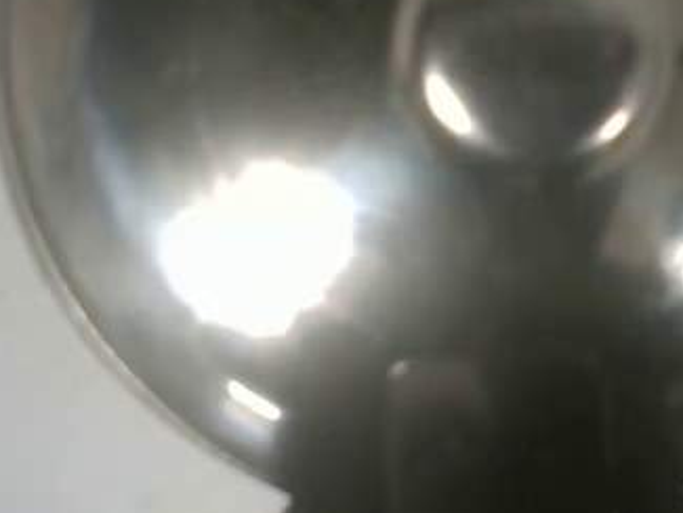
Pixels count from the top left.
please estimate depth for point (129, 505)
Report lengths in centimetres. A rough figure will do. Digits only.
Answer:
23
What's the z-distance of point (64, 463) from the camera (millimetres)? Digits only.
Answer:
235
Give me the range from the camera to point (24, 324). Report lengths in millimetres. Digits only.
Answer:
235
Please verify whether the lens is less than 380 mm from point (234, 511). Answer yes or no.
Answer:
yes
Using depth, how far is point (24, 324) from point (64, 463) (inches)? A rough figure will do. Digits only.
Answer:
1
